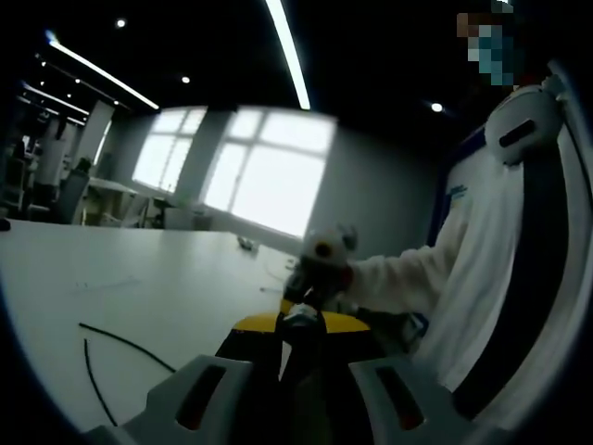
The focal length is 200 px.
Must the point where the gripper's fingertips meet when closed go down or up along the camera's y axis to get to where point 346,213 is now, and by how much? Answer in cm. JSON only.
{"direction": "up", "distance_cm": 19.8}

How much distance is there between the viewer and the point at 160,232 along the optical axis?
114.2cm

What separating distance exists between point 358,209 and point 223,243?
5.333 ft

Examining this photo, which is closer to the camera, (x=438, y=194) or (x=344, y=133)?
(x=438, y=194)

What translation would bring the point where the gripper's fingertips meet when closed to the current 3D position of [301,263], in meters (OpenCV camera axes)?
(0.000, 0.007, 0.213)

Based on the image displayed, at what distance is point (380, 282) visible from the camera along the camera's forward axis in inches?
14.63

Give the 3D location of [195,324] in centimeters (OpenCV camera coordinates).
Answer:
(-28.7, 27.5, 44.1)

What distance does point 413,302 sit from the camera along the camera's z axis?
350mm

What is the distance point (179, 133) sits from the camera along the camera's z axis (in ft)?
9.362

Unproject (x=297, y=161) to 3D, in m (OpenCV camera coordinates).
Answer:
(-0.020, -0.849, 2.554)

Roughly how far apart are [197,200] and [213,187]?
32.0cm

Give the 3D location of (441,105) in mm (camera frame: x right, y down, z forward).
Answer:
(1504, -1266, 1375)

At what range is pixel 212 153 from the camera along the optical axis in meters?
2.708

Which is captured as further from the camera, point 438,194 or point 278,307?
point 438,194

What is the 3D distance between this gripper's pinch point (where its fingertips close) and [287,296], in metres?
0.166

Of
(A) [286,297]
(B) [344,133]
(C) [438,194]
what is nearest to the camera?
(A) [286,297]

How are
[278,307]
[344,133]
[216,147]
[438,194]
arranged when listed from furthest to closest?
[216,147] > [344,133] > [438,194] > [278,307]

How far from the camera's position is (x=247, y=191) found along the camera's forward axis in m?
2.662

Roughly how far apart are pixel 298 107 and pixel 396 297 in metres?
2.928

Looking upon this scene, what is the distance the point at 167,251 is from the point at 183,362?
2.458 feet

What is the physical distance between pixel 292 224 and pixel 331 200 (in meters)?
0.589

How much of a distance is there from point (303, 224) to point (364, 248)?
0.839m

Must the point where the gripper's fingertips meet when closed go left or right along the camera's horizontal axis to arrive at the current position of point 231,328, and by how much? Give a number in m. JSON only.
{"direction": "left", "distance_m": 0.203}

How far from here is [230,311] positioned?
584 mm

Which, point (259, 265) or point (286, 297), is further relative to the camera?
point (259, 265)

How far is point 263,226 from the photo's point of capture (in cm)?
259.1

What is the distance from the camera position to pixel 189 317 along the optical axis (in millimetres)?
455
